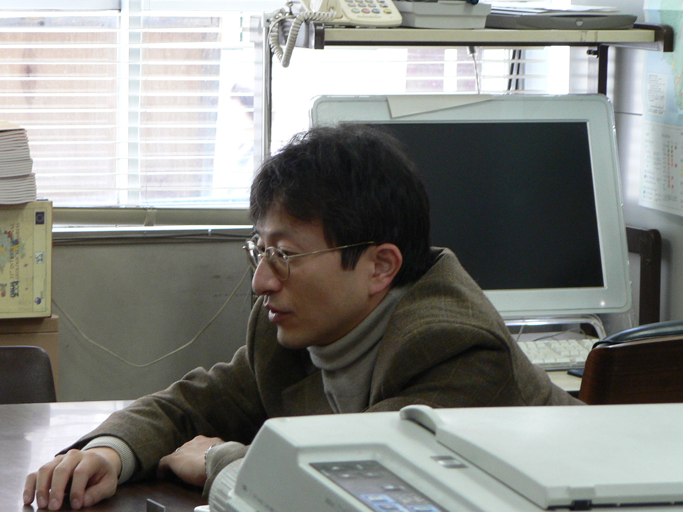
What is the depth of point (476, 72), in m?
5.940
